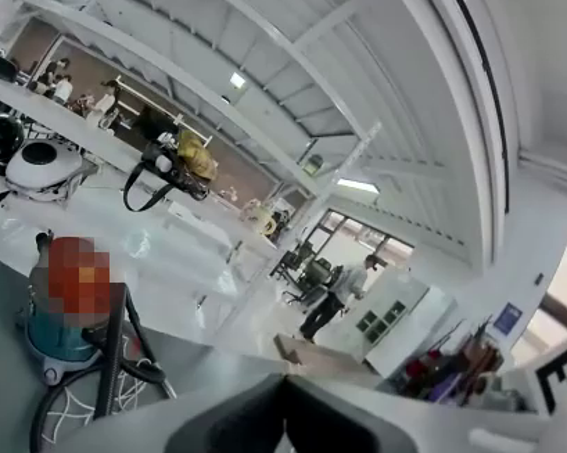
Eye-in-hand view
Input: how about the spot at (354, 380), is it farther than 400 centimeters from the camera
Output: no
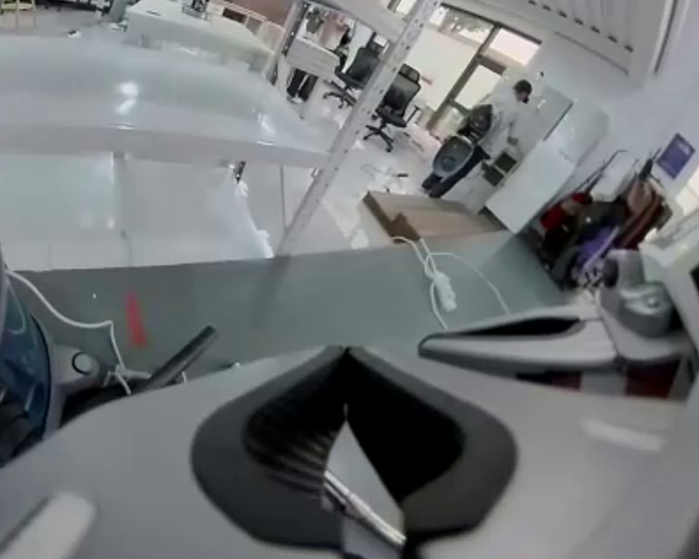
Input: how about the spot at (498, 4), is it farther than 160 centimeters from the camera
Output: yes
